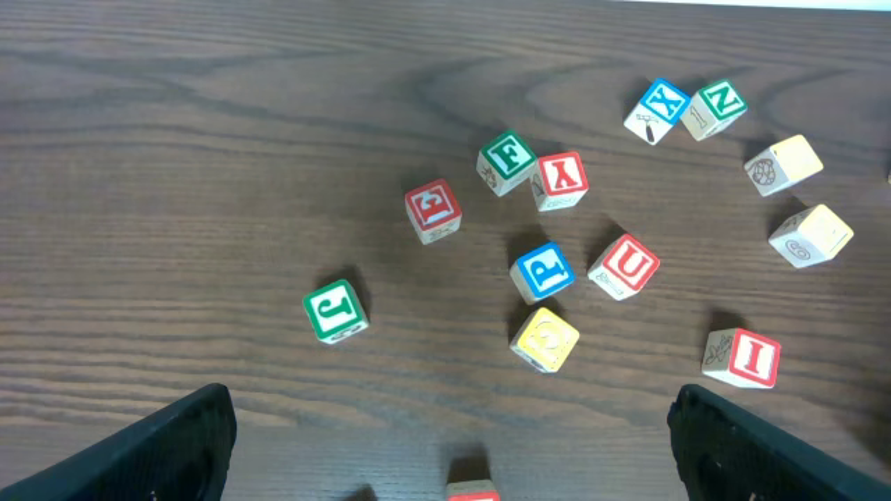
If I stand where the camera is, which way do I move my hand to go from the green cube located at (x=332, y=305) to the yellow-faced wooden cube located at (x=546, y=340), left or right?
right
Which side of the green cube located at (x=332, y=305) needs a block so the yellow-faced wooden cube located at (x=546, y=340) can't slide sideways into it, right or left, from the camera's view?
right
